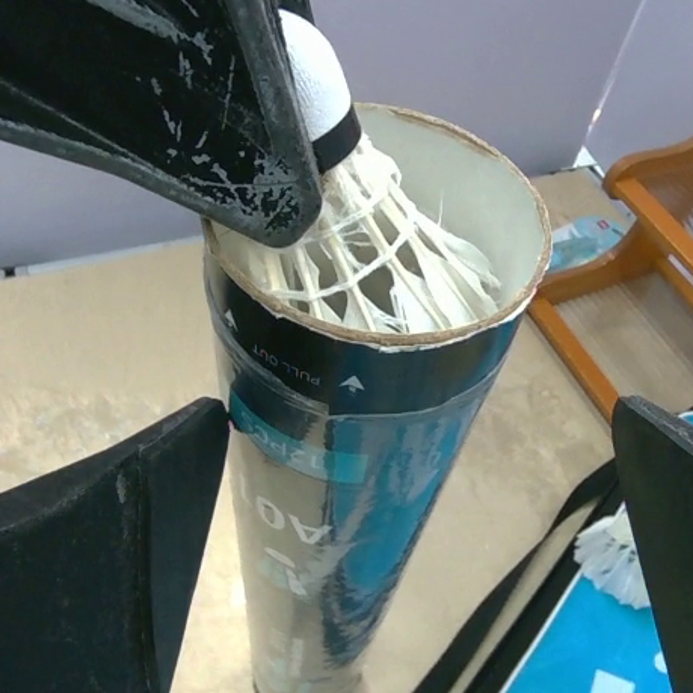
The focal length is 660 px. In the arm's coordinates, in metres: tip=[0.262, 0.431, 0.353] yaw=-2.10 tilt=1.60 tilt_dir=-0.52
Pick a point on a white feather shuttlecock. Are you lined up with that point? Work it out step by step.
White feather shuttlecock: at (607, 556)
Going straight down, the gripper lands at: (418, 408)
Gap right in the picture ≈ 0.177 m
Gap up in the picture ≈ 0.093 m (measured parallel to the ground, though from here the point appears below the landing spot)
Picture right, in the arm's axes = (cos(yaw), sin(yaw)) = (cos(-2.10), sin(-2.10)) = (-0.505, -0.863)
Picture up, in the arm's axes = (-sin(yaw), cos(yaw)) = (0.863, -0.505)
Move = gap right × picture right + gap up × picture up = 0.177 × (-0.505, -0.863) + 0.093 × (0.863, -0.505) = (-0.009, -0.200) m
New position = tip + move = (0.262, 0.431) + (-0.009, -0.200) = (0.253, 0.231) m
Length of the move = √((-0.009)² + (-0.200)²) = 0.200 m
Lined up (within 0.02 m)? 0.200 ≥ 0.02, so no
